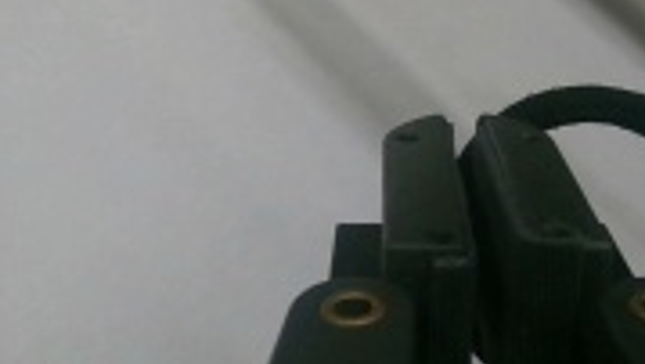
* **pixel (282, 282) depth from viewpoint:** 0.165 m
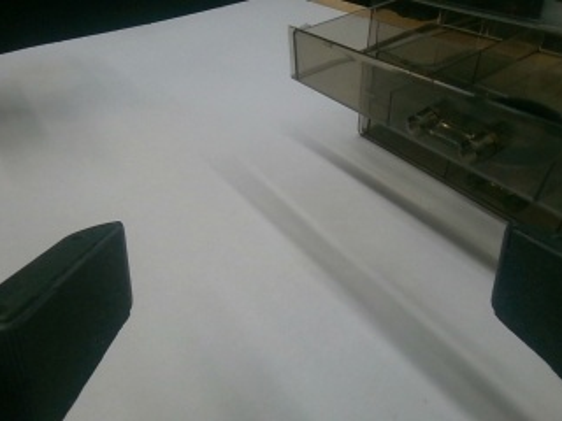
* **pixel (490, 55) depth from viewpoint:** 0.202 m
